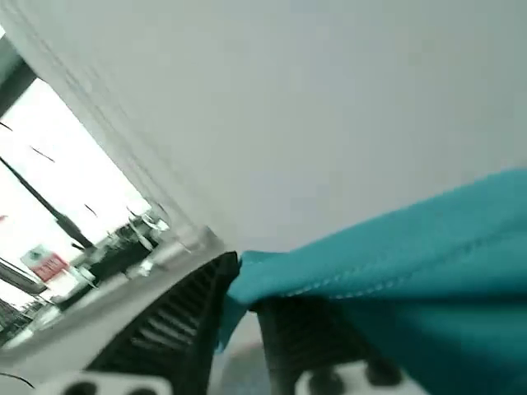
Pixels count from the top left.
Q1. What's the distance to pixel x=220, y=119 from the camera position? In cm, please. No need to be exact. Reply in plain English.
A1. The estimated depth of pixel x=220, y=119 from the camera is 56 centimeters.

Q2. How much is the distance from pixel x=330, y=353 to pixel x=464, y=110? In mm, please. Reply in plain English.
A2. Between pixel x=330, y=353 and pixel x=464, y=110, the distance is 494 millimeters.

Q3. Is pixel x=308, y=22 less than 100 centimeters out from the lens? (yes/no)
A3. Yes

